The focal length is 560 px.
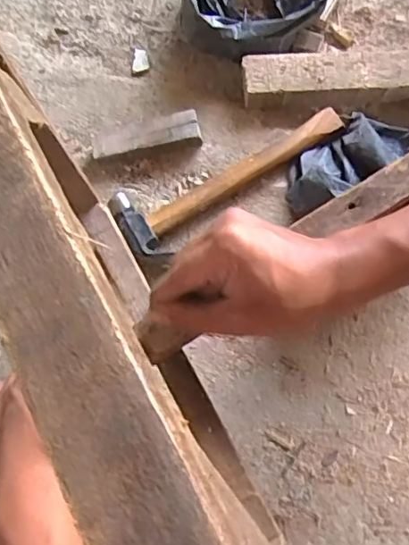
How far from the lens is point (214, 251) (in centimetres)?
32.9

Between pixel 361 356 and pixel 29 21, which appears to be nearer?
pixel 361 356

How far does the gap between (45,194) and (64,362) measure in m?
0.051

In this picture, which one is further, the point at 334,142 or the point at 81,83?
the point at 81,83

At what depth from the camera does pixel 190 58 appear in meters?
0.636

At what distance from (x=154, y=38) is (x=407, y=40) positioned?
296 millimetres

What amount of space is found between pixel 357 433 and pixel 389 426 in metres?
0.029

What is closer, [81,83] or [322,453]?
[322,453]

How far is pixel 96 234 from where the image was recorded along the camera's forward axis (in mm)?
441

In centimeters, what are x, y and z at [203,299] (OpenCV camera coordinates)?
(-0.1, 1.8, 36.8)

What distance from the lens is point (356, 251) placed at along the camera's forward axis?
0.342m

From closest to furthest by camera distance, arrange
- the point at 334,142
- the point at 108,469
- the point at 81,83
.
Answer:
the point at 108,469 → the point at 334,142 → the point at 81,83

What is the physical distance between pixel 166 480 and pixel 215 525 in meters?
0.016

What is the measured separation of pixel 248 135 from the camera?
23.05 inches

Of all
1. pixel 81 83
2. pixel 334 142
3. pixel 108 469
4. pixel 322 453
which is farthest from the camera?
pixel 81 83

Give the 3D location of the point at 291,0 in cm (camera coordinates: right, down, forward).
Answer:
(10.0, -31.3, 61.8)

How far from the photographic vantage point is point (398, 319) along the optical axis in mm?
511

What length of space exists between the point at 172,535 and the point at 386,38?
63.3 cm

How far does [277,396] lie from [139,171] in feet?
0.888

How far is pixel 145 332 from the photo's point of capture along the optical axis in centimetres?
38.9

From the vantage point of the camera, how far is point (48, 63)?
64.7 centimetres

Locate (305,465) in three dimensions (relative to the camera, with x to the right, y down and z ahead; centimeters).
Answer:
(8.7, 16.5, 48.4)

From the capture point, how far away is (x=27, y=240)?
6.48 inches
